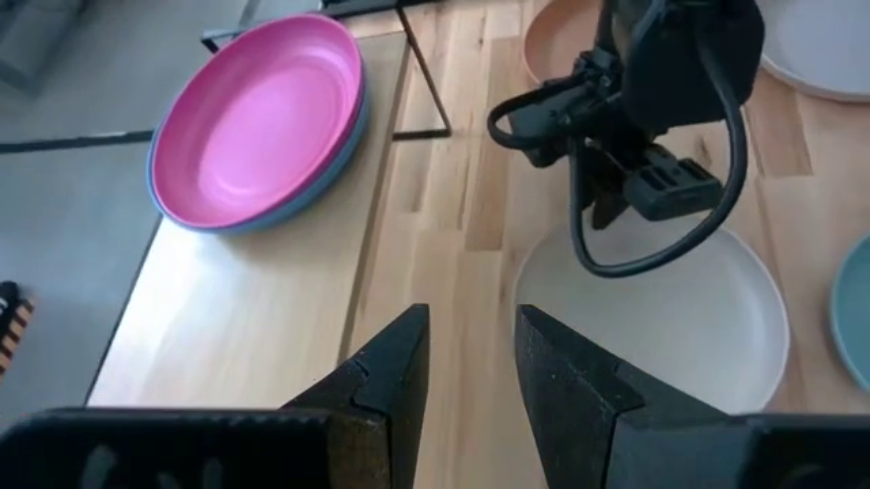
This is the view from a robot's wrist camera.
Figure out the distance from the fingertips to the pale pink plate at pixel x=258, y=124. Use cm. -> 32.0 cm
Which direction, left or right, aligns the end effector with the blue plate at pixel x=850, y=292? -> Right
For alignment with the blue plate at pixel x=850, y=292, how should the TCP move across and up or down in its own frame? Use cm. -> 29.9 cm to the right / 8.8 cm down
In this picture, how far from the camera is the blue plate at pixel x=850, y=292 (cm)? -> 32.8 cm
